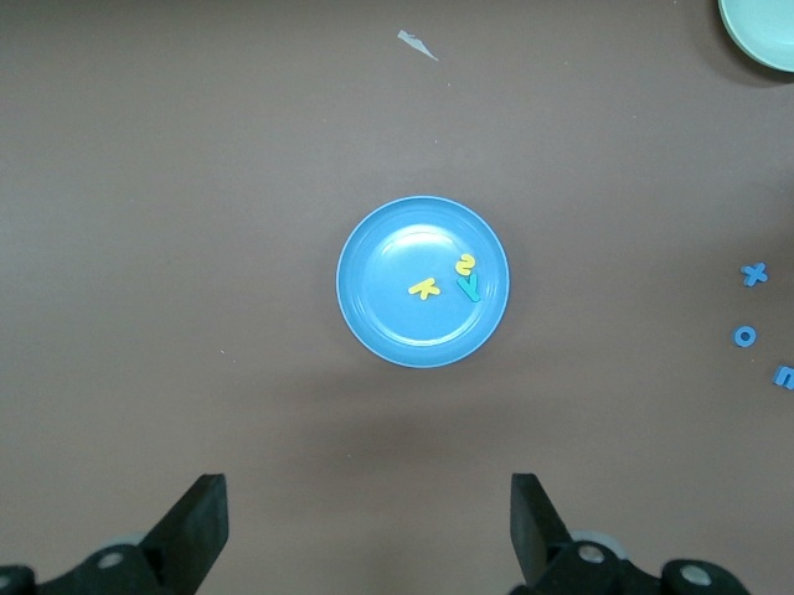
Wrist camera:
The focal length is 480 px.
[request] Before grasping the blue plate at pixel (x=423, y=273), does the gripper need to go left? Reply YES or NO.
[reply] NO
[request] How far must the jaws travel forward to reach the level of the blue plate at pixel (x=423, y=273)? Use inches. No need to be exact.
[reply] 16
